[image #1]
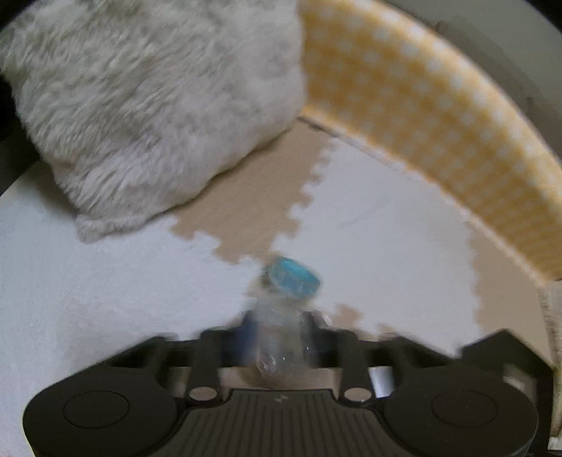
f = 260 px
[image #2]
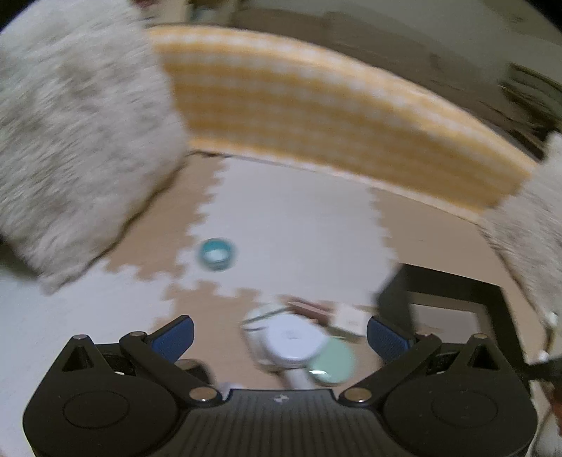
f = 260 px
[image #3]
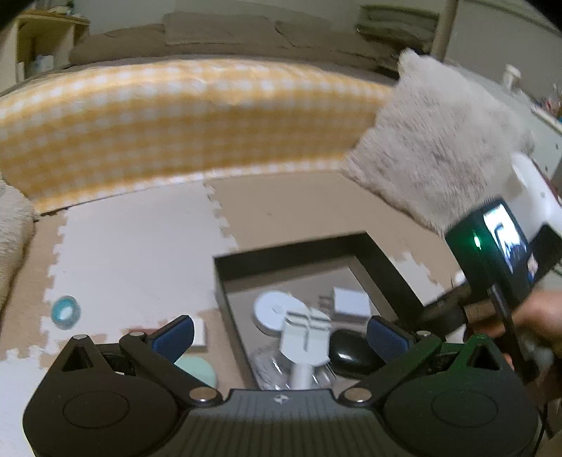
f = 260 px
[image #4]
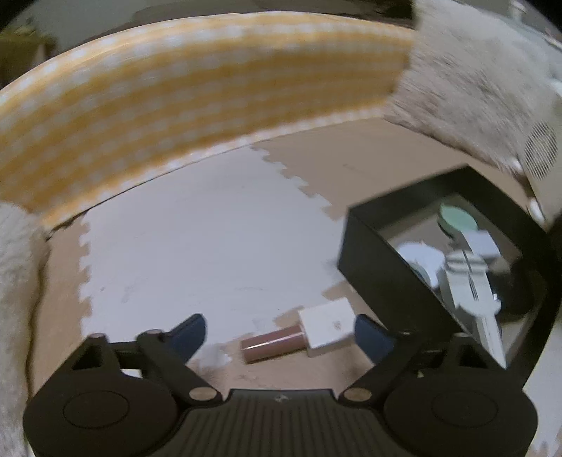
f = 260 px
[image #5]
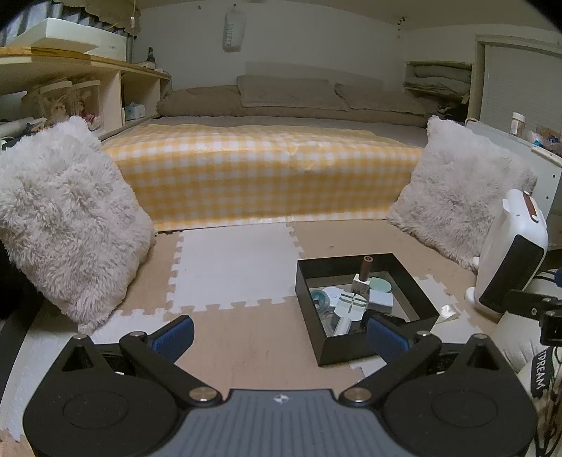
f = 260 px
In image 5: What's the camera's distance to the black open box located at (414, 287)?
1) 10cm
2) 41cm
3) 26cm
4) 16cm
2
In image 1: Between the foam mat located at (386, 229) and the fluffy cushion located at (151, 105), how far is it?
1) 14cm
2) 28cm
2
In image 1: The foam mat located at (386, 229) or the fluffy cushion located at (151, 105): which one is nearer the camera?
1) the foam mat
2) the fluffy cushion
2
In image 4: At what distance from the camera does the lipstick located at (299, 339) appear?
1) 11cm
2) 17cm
2
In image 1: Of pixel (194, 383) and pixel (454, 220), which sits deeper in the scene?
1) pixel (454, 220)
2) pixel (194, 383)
1
